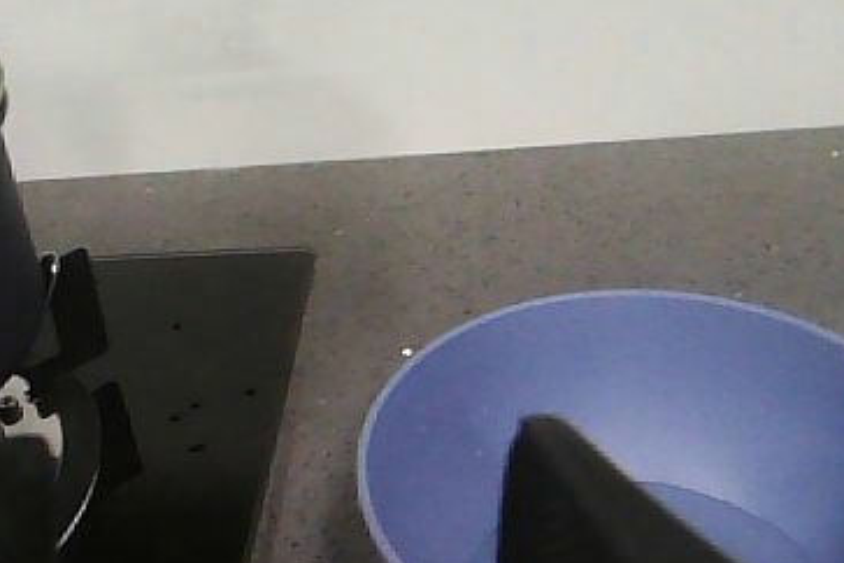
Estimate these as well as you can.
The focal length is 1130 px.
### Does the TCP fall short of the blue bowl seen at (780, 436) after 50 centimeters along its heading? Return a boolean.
false

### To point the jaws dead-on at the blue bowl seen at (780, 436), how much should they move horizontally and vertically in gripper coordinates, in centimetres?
right by 14.8 centimeters / down by 11.4 centimeters

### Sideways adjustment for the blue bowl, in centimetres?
right by 14.8 centimeters

